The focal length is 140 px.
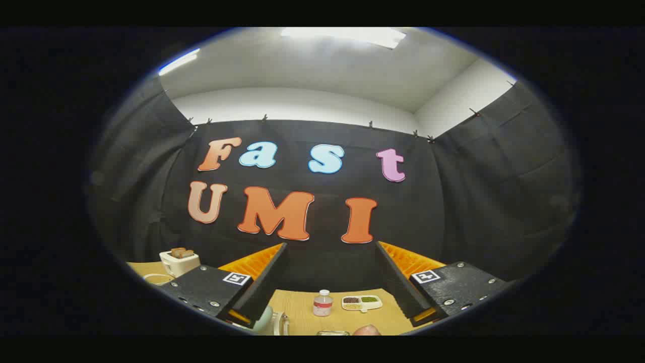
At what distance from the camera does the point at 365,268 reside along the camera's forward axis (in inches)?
21.95

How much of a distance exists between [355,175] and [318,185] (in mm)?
169

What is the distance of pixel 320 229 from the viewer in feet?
1.87

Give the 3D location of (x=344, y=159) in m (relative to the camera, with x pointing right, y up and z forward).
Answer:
(0.095, 0.202, 0.631)

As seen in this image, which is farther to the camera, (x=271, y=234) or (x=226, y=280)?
(x=271, y=234)

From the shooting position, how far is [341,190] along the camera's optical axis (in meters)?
0.60

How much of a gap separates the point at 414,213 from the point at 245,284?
0.74 metres

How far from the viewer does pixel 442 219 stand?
602 mm

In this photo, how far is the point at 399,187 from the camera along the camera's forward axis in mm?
620

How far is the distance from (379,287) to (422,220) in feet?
1.30

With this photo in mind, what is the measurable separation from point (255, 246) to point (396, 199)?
2.199 ft

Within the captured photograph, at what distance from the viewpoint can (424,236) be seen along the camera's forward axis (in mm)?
586

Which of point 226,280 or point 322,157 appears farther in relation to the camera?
point 322,157

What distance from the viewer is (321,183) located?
0.60m

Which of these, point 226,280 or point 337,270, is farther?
point 337,270

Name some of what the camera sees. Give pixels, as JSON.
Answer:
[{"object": "black cloth wall", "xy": [454, 202]}, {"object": "small clear bottle", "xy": [322, 303]}, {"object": "white divided tray", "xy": [361, 302]}, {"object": "white toaster", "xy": [179, 261]}, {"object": "tan table", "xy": [302, 307]}]

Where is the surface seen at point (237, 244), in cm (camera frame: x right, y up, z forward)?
(-38.0, -18.5, 52.0)

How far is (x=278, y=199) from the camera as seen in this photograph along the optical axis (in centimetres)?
57.7
